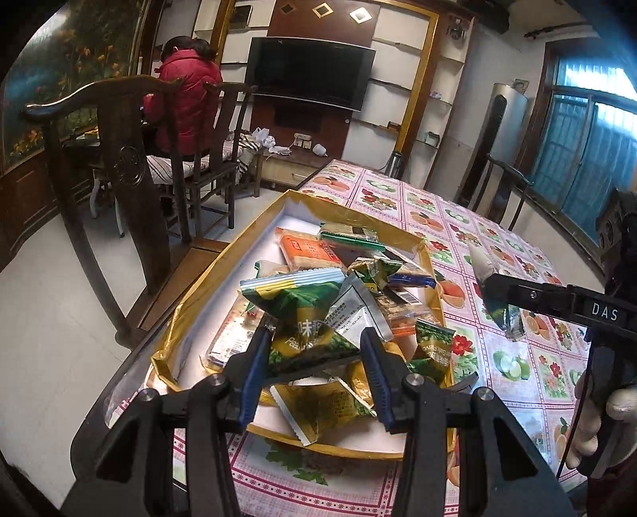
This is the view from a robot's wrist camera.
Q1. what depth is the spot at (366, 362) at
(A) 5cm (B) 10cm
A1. (B)

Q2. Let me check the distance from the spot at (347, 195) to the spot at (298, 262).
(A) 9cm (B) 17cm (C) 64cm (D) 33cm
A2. (D)

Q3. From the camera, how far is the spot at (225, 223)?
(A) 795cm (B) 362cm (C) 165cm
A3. (C)

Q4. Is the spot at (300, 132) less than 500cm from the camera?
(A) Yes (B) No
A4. (A)

